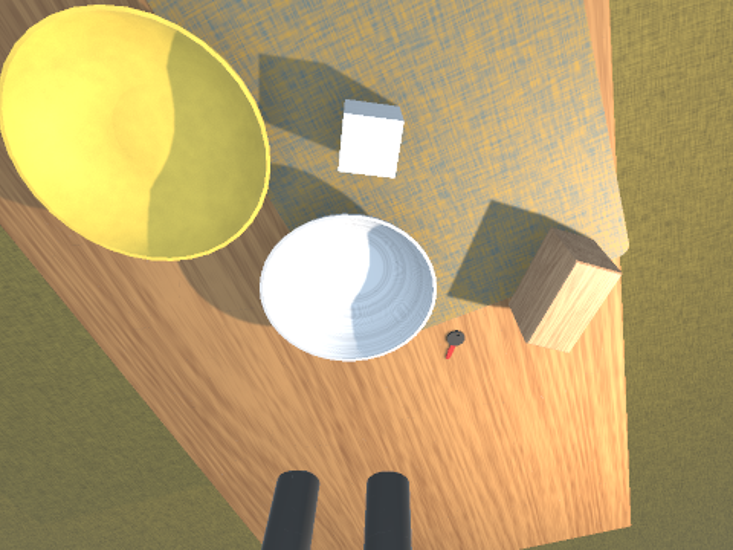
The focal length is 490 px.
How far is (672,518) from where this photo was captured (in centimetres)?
220.8

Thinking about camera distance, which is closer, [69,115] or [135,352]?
[69,115]

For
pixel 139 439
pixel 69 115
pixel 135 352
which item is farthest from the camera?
pixel 139 439

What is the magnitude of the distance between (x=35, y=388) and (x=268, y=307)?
1.642 m

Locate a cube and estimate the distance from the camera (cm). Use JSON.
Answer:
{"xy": [370, 138], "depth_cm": 36.9}

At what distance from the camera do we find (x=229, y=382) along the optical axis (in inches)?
22.22

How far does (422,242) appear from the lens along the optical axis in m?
0.468

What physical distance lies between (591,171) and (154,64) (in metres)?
0.374

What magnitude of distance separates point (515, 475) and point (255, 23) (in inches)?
24.68

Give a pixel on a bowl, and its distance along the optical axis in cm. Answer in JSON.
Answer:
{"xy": [348, 287], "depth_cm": 49.1}

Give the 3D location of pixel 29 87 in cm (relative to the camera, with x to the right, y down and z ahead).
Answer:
(-24.1, -13.4, 36.1)

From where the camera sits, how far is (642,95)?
1.195 m

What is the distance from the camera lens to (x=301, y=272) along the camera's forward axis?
475 millimetres

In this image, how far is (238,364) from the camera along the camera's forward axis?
1.804 ft

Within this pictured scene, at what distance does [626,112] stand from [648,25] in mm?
199

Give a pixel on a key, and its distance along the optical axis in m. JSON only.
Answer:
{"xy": [454, 341], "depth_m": 0.534}

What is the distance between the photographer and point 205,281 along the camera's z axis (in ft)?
1.611

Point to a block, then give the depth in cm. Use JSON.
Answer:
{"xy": [562, 291], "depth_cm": 42.2}

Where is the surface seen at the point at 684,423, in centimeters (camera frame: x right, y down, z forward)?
(124.8, 58.4, 185.8)

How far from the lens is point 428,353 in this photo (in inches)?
21.53

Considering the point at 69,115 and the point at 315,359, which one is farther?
the point at 315,359
